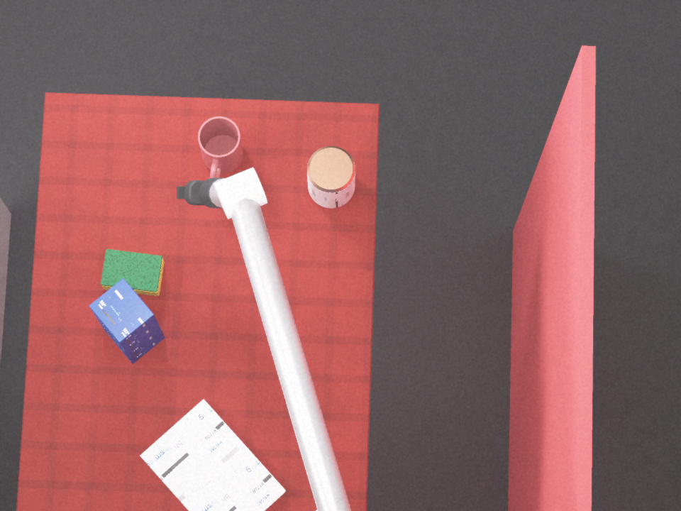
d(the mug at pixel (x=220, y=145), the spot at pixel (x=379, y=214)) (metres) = 0.96
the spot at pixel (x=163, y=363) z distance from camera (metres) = 3.17
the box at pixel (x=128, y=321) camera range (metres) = 2.99
